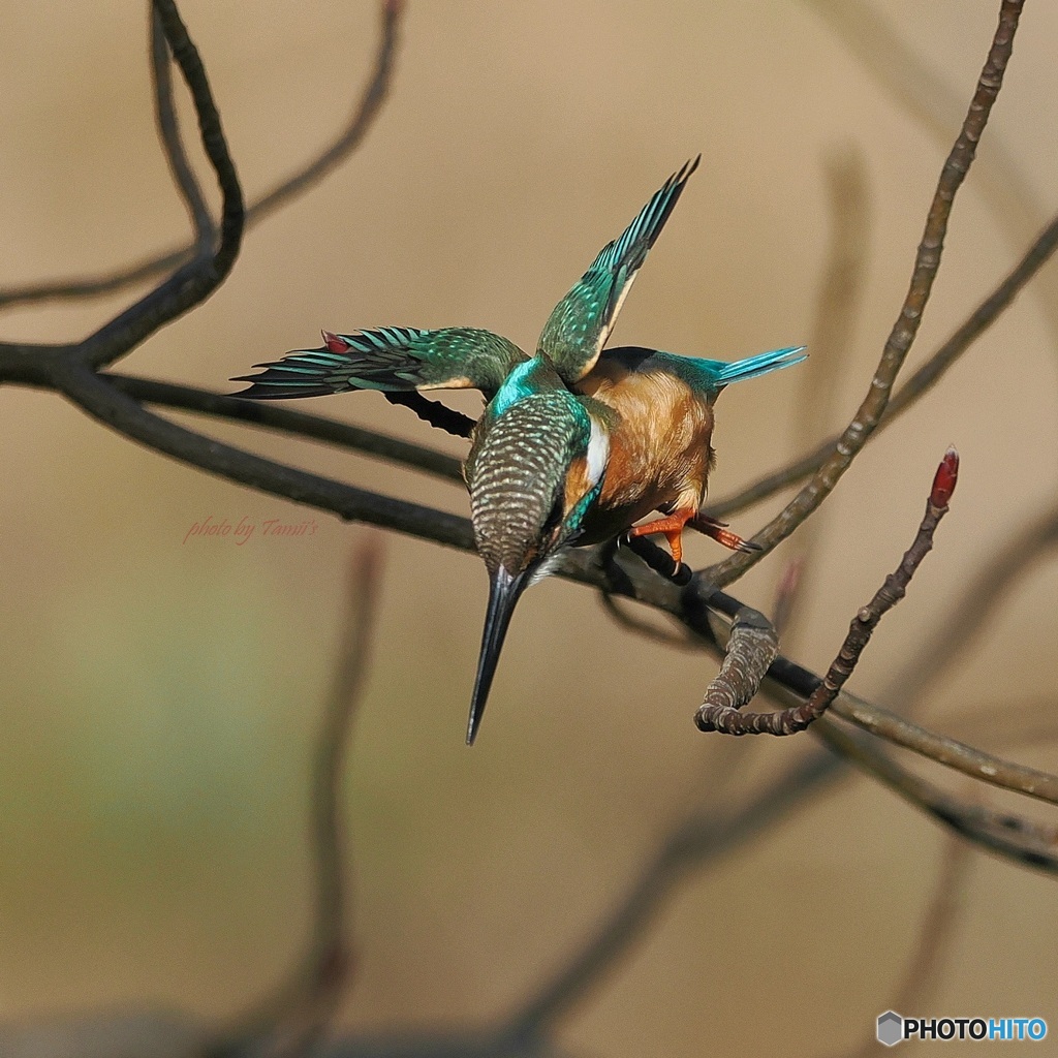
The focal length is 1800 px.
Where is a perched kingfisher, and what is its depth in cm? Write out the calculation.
Pixel: (555, 423)
Endpoints: (241, 393), (800, 359)
Size in the image = √((800 − 241)² + (393 − 359)²) = 560 px
Actual size ≈ 12.8 cm
Distance = focal length × actual size / size in the image = 1800 × 12.8 / 560 = 41.1 cm
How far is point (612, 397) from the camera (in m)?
0.431
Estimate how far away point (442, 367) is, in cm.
40.6
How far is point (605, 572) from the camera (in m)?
0.419
